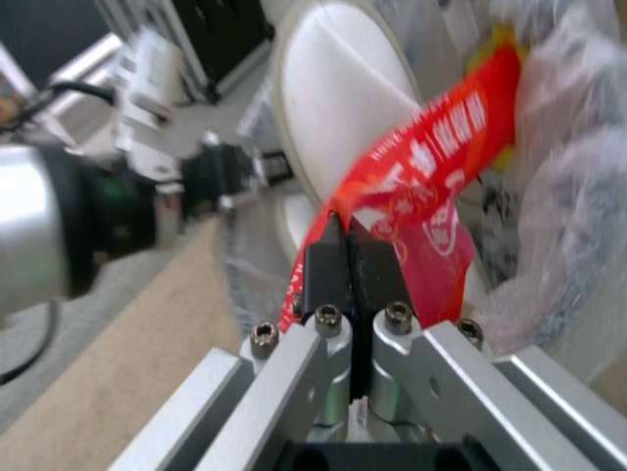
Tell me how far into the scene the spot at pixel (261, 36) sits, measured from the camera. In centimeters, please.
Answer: The distance from the camera to the spot at pixel (261, 36) comes out to 162.7 cm.
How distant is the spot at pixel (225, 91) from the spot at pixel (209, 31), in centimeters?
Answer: A string stretched from the spot at pixel (209, 31) to the spot at pixel (225, 91) would measure 20.6 cm.
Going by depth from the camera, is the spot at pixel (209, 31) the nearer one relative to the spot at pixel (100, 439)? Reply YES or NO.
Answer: NO
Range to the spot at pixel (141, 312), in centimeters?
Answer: The camera sees the spot at pixel (141, 312) at a depth of 78.6 cm.
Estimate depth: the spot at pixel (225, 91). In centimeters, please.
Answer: The distance from the camera to the spot at pixel (225, 91) comes out to 154.2 cm.
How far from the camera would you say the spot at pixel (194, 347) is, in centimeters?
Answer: The distance between the lens and the spot at pixel (194, 347) is 65.6 cm.
